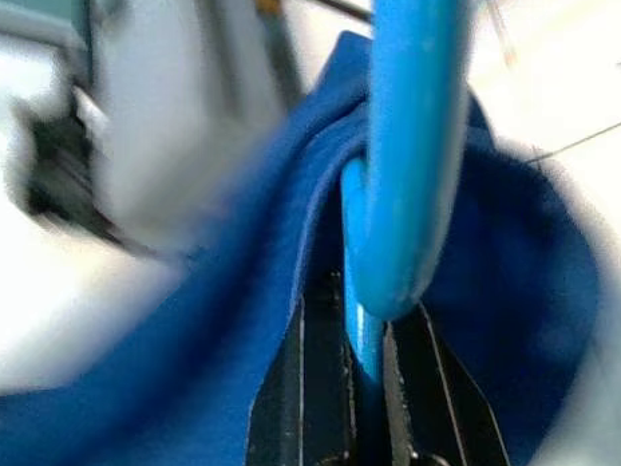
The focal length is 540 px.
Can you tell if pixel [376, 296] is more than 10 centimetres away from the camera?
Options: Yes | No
No
